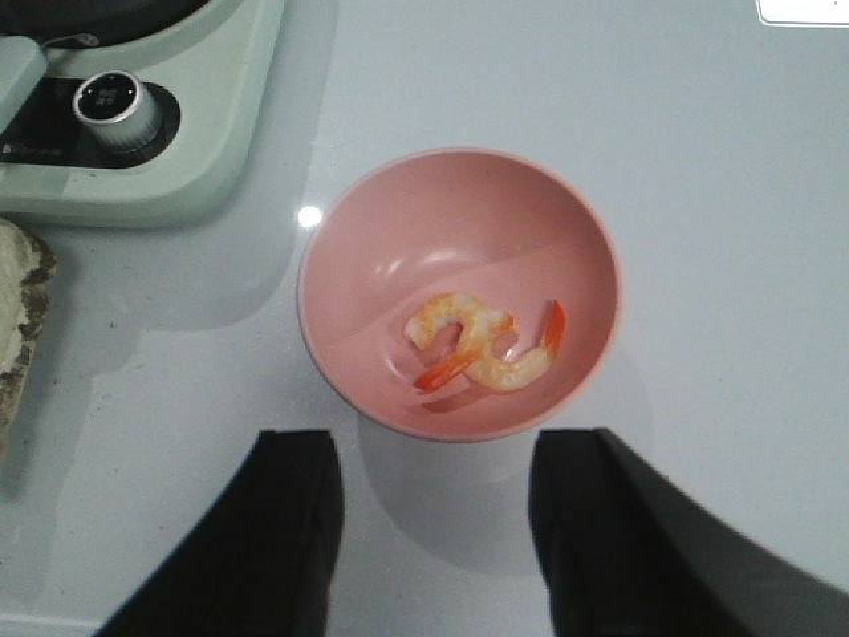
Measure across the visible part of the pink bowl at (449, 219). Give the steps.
Real span ≈ 13.2 cm
Edge pixels: (299, 295), (618, 295)
Span in the image = 618 − 299 = 319 px
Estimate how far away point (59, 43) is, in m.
0.331
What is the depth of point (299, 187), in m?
0.366
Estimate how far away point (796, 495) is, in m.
0.284
